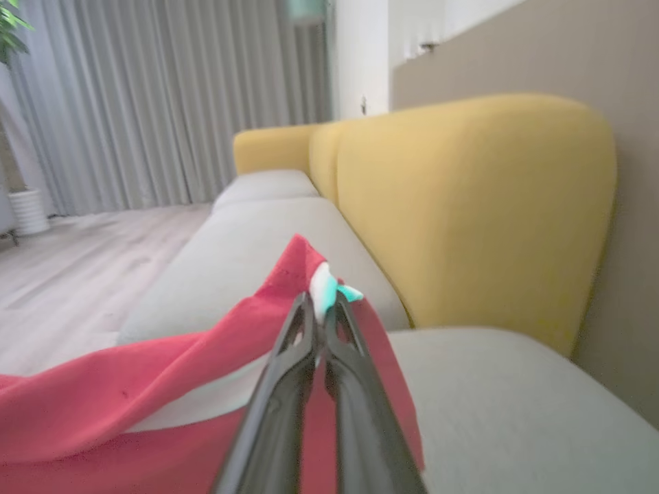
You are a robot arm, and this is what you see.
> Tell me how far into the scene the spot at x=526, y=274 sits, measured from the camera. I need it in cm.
It's 58cm away.
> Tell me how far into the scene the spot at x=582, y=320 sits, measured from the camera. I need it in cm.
It's 65cm away.
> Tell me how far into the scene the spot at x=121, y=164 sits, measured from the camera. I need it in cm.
It's 332cm away.
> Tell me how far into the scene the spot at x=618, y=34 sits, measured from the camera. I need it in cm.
It's 57cm away.
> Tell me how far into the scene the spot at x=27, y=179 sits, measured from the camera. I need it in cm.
It's 294cm away.
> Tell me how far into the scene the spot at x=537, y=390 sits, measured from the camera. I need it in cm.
It's 37cm away.
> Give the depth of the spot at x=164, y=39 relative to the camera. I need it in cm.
I'd say 309cm.
